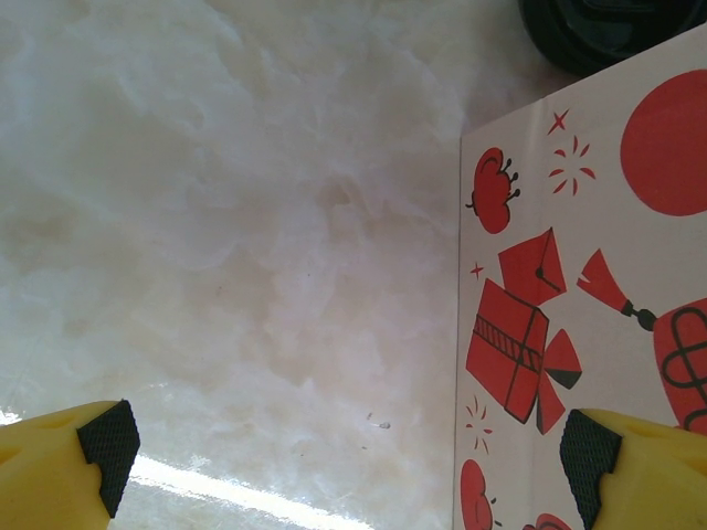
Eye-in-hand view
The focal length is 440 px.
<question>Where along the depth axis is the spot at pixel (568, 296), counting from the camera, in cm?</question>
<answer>14.8</answer>
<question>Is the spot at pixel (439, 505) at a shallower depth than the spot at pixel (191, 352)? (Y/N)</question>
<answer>N</answer>
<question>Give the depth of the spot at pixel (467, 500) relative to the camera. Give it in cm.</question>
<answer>20.6</answer>
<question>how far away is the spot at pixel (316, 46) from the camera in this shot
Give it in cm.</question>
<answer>18.8</answer>
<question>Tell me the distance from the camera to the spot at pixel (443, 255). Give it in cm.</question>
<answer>21.3</answer>
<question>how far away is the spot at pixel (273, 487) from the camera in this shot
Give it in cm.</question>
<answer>18.8</answer>
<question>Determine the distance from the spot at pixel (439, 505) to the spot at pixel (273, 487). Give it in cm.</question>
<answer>8.7</answer>
